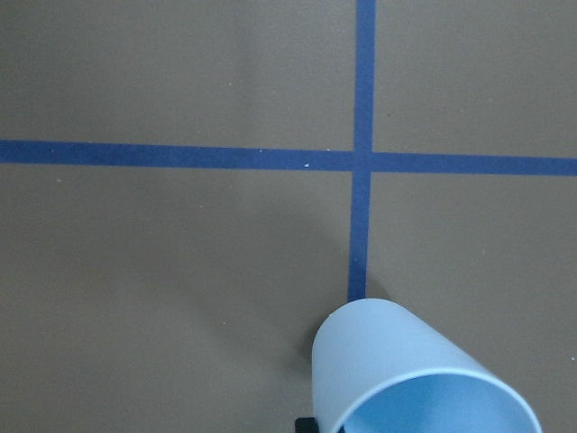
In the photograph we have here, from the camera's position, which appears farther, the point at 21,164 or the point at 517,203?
the point at 517,203

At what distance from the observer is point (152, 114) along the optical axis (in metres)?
0.190

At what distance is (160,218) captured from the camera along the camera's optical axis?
19.5cm

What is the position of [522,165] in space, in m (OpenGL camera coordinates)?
(0.128, 0.029, -0.228)

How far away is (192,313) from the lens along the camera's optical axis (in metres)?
0.203

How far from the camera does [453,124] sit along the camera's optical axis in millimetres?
218

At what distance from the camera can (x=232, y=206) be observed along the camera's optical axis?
20.1 centimetres

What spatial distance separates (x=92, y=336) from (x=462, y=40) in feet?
0.766

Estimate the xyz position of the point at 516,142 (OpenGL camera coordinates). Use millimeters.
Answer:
(123, 41, -226)

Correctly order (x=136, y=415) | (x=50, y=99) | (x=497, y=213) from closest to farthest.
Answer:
(x=50, y=99) < (x=136, y=415) < (x=497, y=213)

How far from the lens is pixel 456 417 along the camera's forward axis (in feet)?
0.588

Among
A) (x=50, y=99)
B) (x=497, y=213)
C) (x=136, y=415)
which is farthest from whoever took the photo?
(x=497, y=213)

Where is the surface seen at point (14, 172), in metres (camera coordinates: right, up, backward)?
(-0.119, 0.020, -0.182)

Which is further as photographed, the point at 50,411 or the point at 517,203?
the point at 517,203

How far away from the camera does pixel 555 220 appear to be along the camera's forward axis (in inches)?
9.30

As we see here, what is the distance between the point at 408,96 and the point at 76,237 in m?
0.174

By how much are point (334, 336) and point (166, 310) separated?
0.081 m

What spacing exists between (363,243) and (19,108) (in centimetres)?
17.0

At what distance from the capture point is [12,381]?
0.191 meters

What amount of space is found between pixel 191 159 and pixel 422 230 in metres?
0.124

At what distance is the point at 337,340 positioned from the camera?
0.571 ft

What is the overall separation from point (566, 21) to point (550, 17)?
0.41 inches
